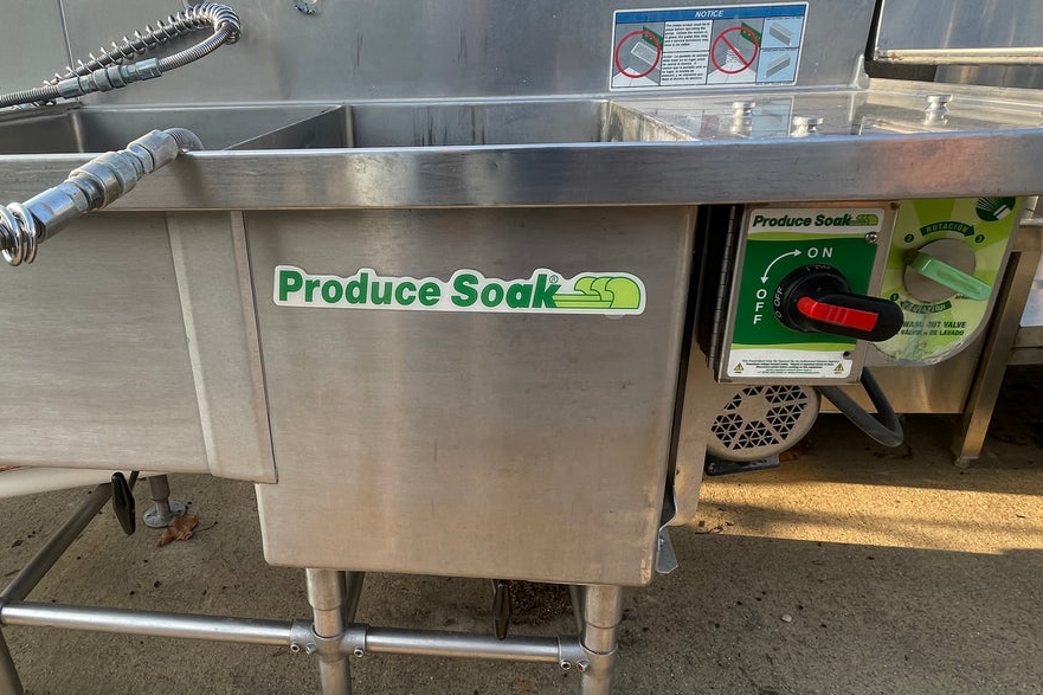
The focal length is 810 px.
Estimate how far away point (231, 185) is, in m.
0.751
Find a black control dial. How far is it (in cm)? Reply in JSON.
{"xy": [832, 306], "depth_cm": 73.4}
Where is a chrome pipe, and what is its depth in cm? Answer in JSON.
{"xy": [140, 623], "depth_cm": 111.2}
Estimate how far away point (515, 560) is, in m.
0.914
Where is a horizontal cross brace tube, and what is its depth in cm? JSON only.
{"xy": [463, 645], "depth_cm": 104.3}
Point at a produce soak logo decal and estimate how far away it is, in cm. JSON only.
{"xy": [463, 291], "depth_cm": 78.9}
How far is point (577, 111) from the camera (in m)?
1.344
